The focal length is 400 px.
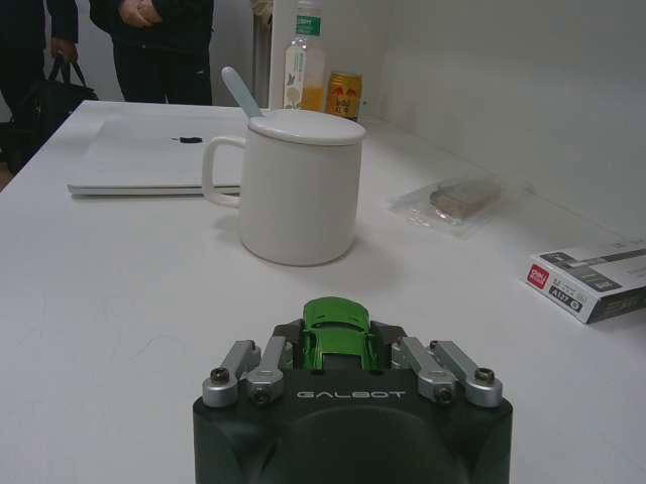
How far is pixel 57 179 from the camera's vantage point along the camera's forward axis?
1.258ft

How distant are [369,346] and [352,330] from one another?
0.014 meters

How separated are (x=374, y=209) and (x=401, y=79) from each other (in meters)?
0.487

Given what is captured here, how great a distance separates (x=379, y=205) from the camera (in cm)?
41.8

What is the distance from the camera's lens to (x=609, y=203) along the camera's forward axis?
0.422 meters

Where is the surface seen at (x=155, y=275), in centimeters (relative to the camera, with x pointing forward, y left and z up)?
(26.1, 10.8, -2.0)

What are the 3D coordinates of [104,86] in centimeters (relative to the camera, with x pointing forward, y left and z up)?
(202.8, 110.9, 82.3)

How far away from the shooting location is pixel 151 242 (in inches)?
11.75

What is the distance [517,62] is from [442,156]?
163mm

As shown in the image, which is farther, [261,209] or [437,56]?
[437,56]

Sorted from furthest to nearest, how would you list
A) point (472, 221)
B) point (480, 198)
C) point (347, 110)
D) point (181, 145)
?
point (347, 110) → point (181, 145) → point (480, 198) → point (472, 221)

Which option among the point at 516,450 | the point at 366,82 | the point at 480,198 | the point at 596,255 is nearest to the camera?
the point at 516,450

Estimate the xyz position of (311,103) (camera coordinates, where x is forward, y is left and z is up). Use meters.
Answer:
(0.705, 0.014, 0.253)

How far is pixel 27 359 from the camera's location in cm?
18.9

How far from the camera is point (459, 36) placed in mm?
619

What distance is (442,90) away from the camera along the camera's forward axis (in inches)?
26.30

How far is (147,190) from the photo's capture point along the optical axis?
1.209 feet

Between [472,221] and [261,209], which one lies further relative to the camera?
[472,221]

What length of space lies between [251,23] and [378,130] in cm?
150.6

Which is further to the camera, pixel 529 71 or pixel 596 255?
pixel 529 71

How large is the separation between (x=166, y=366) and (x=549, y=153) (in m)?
0.494

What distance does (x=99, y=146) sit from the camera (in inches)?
17.59

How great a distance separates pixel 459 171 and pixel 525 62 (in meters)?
0.159
